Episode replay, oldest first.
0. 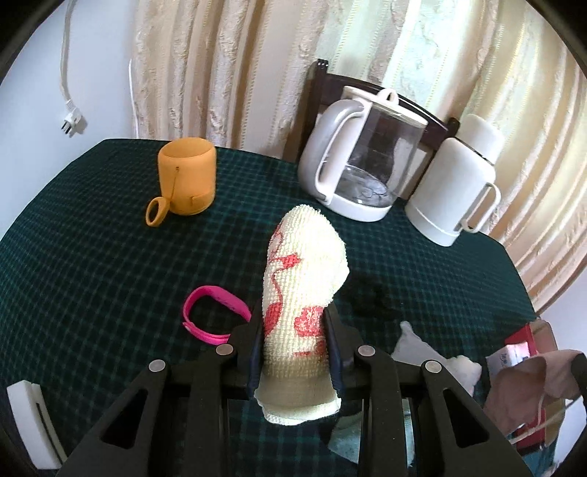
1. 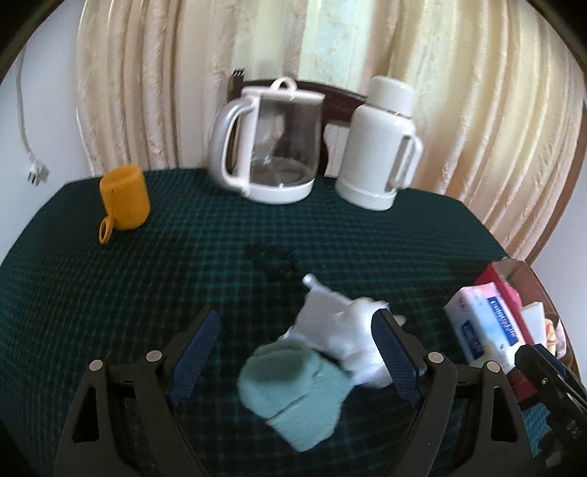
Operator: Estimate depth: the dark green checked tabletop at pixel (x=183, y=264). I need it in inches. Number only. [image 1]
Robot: 9.6
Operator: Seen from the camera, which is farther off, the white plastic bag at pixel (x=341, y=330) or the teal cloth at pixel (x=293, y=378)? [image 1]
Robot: white plastic bag
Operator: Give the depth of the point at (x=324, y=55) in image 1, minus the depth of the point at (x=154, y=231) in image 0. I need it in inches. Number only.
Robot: 7.4
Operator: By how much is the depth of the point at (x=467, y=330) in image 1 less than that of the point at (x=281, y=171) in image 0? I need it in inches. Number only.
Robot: 7.4
